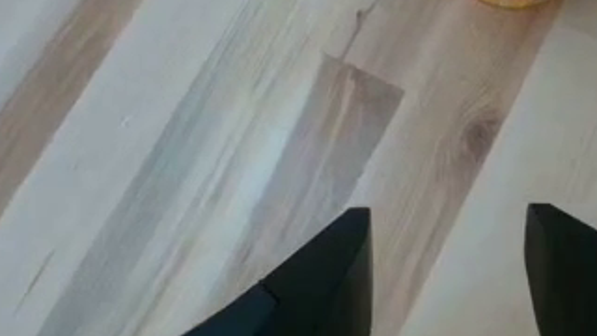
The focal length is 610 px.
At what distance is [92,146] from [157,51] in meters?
0.051

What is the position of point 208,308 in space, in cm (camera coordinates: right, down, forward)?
(-3.6, 5.7, 25.9)

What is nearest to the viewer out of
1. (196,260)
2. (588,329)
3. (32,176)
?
(588,329)

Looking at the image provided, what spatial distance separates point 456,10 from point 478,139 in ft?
0.199

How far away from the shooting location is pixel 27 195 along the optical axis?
0.937 ft

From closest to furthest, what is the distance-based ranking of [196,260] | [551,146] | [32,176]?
[551,146], [196,260], [32,176]

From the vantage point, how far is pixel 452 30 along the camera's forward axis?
0.260 meters

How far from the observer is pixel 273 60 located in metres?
0.275

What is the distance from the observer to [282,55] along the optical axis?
275mm

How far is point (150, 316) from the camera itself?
263mm

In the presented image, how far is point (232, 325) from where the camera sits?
67mm

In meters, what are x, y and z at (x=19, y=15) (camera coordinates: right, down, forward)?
(-0.131, -0.073, 0.306)

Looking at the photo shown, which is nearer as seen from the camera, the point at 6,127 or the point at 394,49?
the point at 394,49

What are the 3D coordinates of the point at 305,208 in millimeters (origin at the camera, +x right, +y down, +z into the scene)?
(4, 17, 258)

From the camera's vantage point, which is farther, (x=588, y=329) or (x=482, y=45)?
(x=482, y=45)

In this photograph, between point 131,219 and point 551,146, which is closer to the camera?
point 551,146

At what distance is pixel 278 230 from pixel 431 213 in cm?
6.4

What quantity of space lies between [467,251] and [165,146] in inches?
5.44

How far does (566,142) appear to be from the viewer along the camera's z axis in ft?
0.788

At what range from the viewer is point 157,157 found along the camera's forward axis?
0.908ft

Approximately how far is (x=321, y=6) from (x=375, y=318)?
0.139 m

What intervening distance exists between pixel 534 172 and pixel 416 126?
0.174ft

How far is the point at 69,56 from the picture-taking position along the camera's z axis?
296 mm
